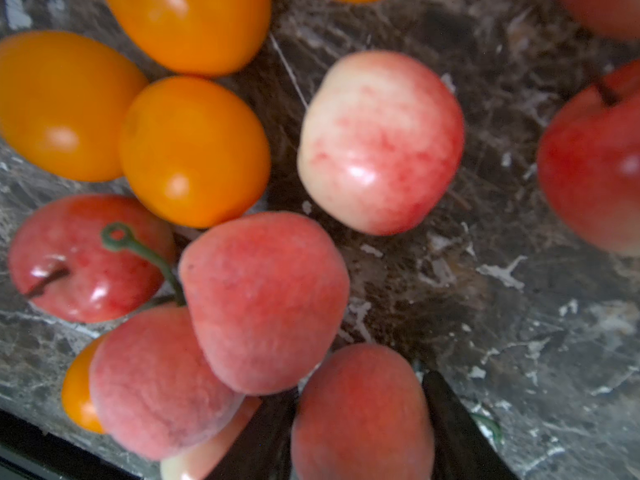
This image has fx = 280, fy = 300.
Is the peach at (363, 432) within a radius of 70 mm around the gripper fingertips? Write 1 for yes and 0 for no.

1

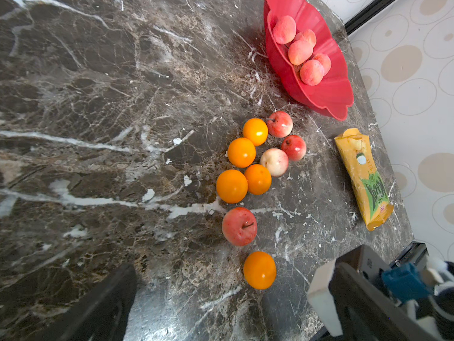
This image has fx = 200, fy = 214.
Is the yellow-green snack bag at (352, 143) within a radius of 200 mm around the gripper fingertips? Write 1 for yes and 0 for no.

0

